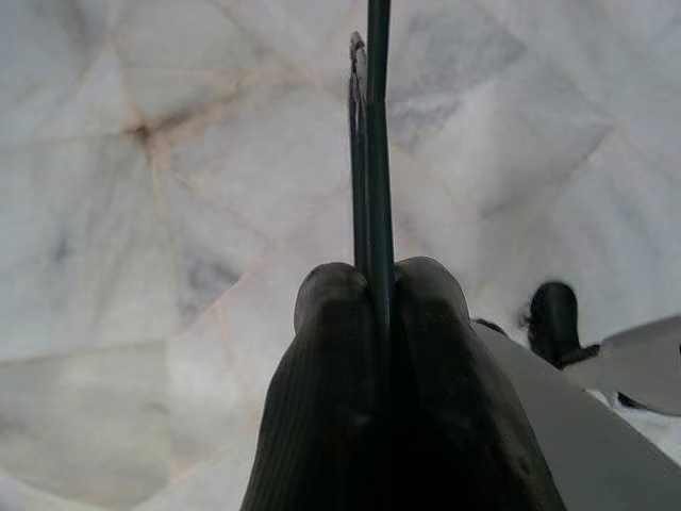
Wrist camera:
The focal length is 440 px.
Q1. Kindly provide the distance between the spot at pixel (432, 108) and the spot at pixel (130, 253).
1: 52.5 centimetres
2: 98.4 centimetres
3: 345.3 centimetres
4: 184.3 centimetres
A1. 1: 52.5 centimetres

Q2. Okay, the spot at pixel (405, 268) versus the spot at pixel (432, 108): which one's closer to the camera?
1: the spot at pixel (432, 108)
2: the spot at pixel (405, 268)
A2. 2: the spot at pixel (405, 268)

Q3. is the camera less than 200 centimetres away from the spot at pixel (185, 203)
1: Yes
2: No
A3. 1: Yes

